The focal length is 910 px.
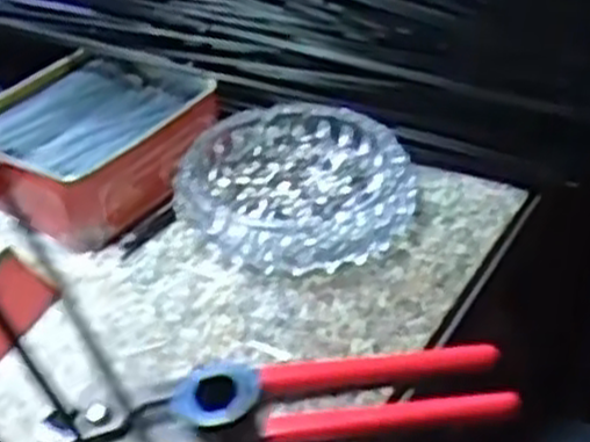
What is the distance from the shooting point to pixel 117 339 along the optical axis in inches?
17.14

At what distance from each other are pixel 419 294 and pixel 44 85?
253 millimetres

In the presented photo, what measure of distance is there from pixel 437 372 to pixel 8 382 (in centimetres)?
19.5

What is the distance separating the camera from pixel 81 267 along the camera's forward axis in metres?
0.48

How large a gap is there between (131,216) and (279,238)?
9.3cm

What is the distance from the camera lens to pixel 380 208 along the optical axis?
1.534 ft

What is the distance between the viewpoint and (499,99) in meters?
0.51

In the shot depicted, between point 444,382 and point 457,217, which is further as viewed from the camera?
point 457,217

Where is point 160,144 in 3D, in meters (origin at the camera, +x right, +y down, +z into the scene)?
(-0.074, -0.042, 0.501)

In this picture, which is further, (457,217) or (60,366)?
(457,217)

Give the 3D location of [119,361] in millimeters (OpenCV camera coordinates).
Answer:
(-83, 66, 430)

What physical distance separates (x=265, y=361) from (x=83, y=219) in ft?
0.42

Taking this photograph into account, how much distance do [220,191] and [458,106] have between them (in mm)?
143

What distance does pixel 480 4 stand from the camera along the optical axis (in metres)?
0.60

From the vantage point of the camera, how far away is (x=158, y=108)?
55.3cm

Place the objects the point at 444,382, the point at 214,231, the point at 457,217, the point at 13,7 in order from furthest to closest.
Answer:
the point at 13,7 → the point at 457,217 → the point at 214,231 → the point at 444,382

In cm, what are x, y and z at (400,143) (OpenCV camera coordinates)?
(6.0, -4.4, 51.9)

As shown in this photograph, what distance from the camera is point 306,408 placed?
15.71 inches

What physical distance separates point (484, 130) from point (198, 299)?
18.8cm

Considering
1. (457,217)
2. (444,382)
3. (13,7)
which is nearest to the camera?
(444,382)

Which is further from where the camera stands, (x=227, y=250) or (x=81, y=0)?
(x=81, y=0)

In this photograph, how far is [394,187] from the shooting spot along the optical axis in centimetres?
48.8

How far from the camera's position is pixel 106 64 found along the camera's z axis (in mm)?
553
